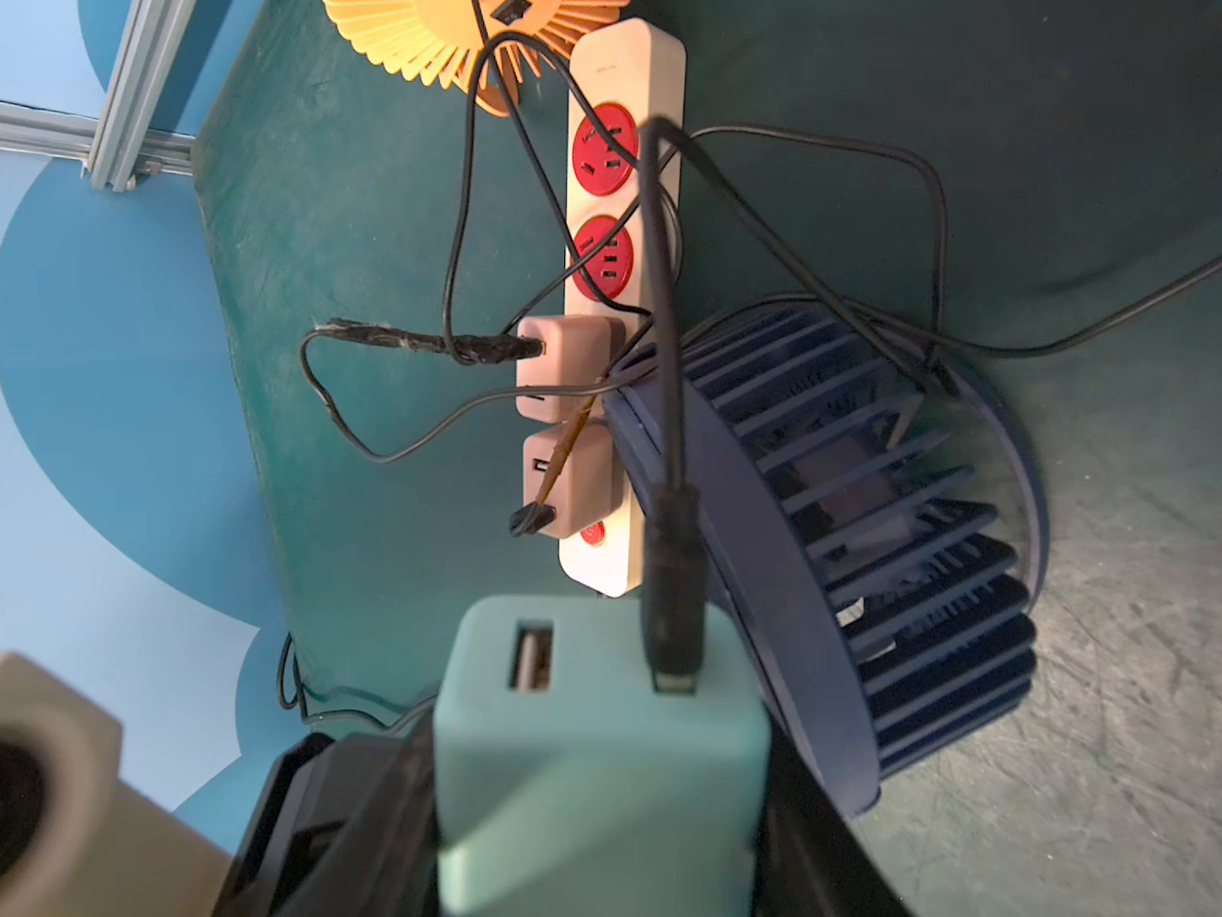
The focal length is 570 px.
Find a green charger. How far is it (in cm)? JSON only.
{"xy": [598, 775], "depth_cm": 7.1}
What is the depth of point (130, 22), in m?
0.519
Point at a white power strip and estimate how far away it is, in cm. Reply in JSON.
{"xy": [626, 58], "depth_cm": 23.9}
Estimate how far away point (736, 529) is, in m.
0.139
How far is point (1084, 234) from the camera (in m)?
0.173
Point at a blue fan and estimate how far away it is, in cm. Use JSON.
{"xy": [873, 596], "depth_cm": 14.0}
